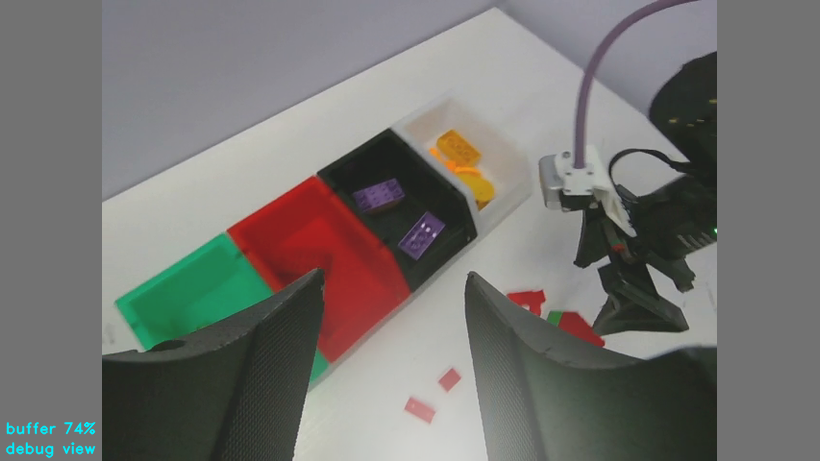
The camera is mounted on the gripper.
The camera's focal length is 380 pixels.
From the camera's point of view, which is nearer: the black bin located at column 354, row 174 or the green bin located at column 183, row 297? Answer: the green bin
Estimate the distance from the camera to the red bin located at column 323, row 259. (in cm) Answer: around 47.3cm
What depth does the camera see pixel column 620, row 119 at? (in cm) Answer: around 66.6cm
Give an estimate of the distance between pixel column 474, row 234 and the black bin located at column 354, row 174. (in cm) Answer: around 17.7cm
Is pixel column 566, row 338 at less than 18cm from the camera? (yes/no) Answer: yes
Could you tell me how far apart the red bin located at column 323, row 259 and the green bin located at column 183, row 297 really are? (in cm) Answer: around 16.1cm
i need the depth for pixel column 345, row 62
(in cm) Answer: around 61.4cm
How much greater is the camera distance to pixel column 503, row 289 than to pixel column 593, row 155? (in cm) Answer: around 21.2cm
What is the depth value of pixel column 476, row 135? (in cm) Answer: around 55.0cm
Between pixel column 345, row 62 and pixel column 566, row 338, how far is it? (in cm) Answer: around 62.7cm
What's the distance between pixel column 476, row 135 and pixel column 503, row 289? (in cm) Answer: around 22.5cm
